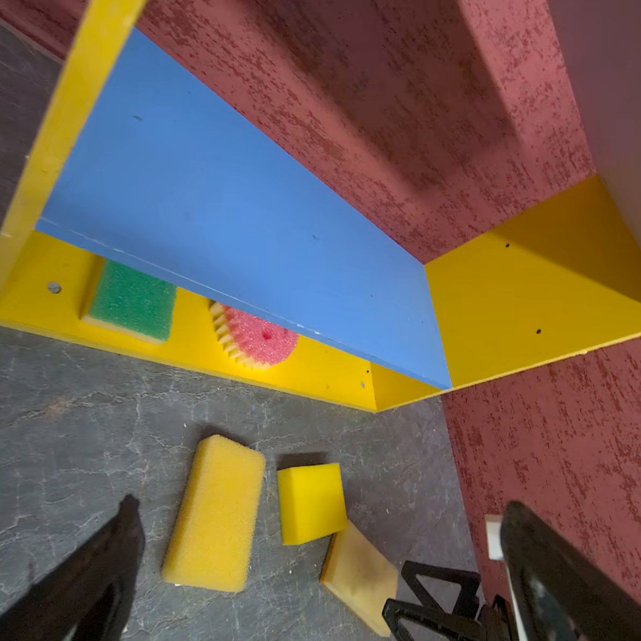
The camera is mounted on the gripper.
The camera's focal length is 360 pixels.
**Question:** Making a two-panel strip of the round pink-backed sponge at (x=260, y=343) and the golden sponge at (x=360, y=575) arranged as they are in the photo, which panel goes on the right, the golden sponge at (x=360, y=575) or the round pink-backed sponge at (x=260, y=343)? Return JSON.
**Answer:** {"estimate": "the golden sponge"}

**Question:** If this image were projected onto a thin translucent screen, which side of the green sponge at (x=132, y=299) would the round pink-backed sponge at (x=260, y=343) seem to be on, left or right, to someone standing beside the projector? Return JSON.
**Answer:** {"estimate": "right"}

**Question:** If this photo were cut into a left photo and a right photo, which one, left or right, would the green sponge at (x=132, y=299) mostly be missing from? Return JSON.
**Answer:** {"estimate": "right"}

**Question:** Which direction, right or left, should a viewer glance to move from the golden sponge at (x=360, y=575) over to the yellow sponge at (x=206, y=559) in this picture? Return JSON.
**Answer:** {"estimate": "left"}

